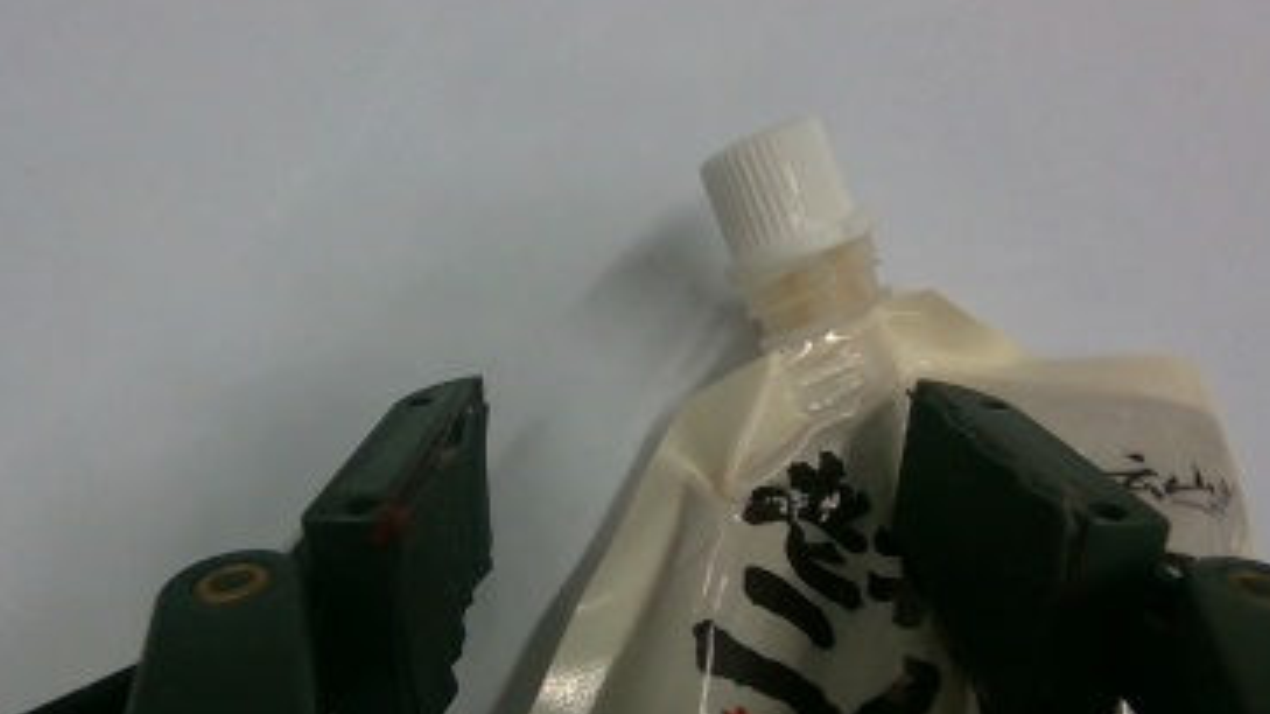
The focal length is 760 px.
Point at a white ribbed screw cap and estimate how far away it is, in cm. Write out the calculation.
Pixel: (788, 215)
Opposite edges: (717, 222), (837, 173)
Size in pixels = sqrt((837 - 717)^2 + (222 - 173)^2) = 130 px
Actual size: about 1.7 cm
Depth = focal length * actual size / size in pixels = 760 * 1.7 / 130 = 9.9 cm
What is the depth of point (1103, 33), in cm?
15.3
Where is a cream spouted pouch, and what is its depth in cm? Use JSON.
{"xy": [753, 705], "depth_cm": 8.3}
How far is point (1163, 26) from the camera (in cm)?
15.4
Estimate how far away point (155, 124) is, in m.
0.131
